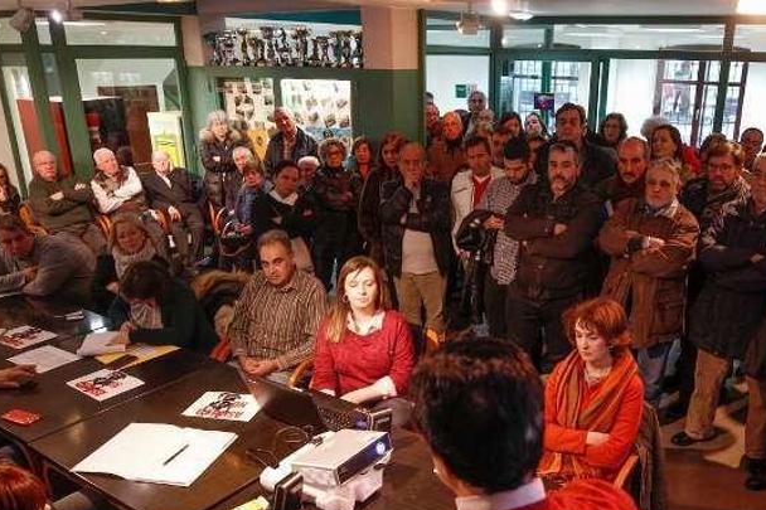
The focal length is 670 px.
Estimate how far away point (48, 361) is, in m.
3.320
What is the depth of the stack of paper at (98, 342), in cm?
337.3
